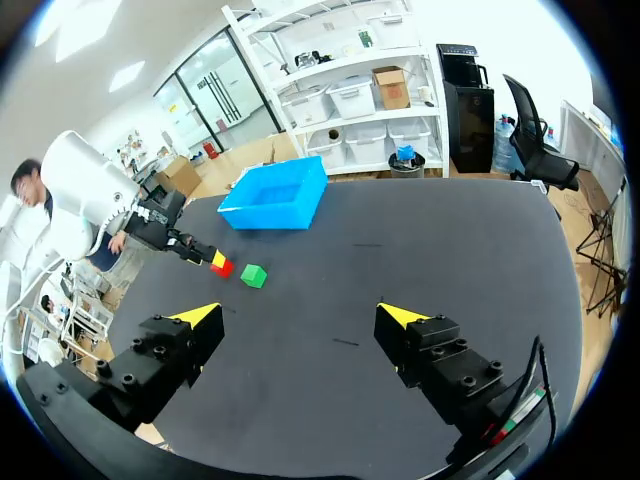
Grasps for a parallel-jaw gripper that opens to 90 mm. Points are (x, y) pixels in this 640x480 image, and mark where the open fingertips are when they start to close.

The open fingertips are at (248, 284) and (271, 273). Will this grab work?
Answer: No

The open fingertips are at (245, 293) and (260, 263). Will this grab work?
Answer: Yes

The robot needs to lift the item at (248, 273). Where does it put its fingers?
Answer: [[244, 296], [268, 262]]

